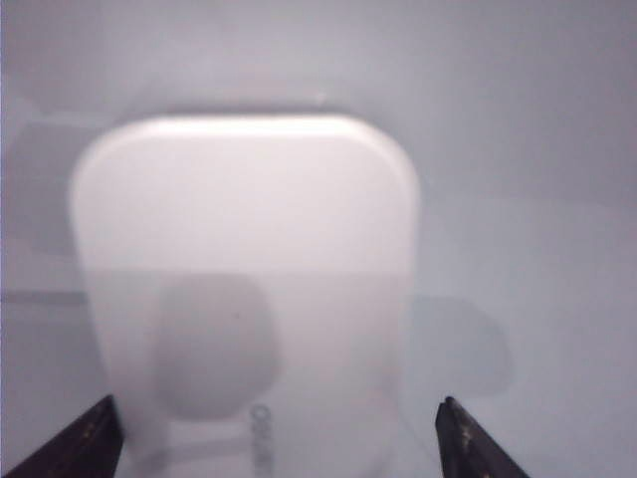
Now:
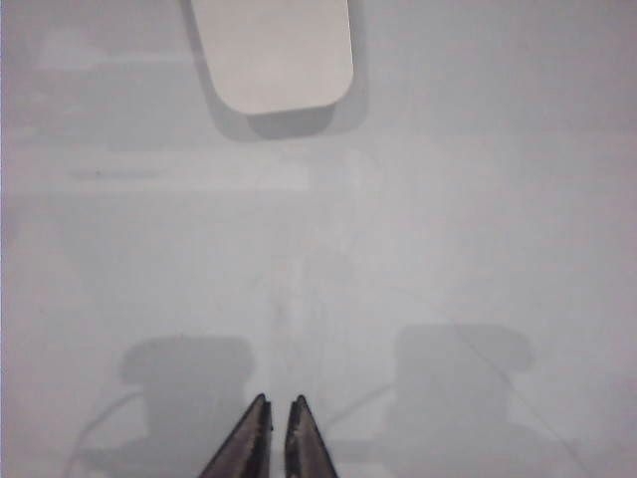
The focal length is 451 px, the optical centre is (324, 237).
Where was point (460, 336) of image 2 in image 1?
out of view
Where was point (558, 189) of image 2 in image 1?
out of view
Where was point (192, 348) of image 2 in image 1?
out of view
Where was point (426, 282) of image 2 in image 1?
out of view
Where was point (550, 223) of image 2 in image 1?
out of view
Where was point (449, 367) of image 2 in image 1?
out of view
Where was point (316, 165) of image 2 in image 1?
out of view
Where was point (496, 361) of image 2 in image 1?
out of view
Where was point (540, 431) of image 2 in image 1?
out of view
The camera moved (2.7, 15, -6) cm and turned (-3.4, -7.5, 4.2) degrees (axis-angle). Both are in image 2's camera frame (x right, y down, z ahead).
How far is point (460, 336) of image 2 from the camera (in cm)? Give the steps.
Same point in image 1: out of view, so can't triangulate
Depth by eye: about 25.7 cm
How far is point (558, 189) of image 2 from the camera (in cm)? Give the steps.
Same point in image 1: out of view, so can't triangulate
Depth by eye: about 23.0 cm
